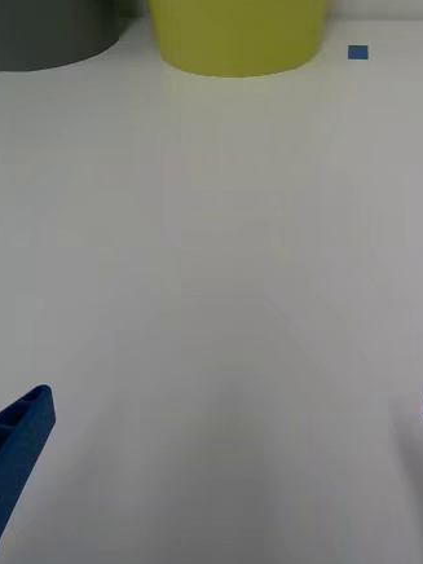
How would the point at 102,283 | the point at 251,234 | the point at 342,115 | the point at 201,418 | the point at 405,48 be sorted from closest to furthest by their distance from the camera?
the point at 201,418, the point at 102,283, the point at 251,234, the point at 342,115, the point at 405,48

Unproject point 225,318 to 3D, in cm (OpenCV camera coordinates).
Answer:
(0.6, 1.6, 22.7)

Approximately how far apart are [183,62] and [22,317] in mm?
302

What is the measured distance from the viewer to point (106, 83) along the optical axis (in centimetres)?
43.6

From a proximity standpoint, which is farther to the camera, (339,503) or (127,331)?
(127,331)

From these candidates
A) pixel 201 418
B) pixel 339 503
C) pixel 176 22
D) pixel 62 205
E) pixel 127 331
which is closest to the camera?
pixel 339 503

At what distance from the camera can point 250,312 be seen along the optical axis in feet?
0.752

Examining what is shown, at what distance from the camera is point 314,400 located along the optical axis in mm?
195

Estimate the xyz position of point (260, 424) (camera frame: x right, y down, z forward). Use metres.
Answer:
(0.018, 0.052, 0.188)

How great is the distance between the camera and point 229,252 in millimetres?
260

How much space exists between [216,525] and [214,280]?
11.3 centimetres

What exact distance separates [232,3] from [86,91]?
141 millimetres

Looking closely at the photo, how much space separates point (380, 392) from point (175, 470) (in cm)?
8.2

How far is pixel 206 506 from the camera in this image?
0.169 m

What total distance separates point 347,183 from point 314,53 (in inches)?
8.82

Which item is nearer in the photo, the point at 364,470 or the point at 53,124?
the point at 364,470

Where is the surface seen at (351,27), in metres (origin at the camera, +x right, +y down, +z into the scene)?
(0.149, -0.271, 0.517)

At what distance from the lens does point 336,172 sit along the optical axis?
0.310 metres

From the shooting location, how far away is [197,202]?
294mm

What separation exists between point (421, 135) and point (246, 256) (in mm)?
176

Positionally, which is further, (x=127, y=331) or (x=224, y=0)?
(x=224, y=0)

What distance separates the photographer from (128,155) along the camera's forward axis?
33.8 centimetres

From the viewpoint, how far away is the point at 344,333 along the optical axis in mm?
217
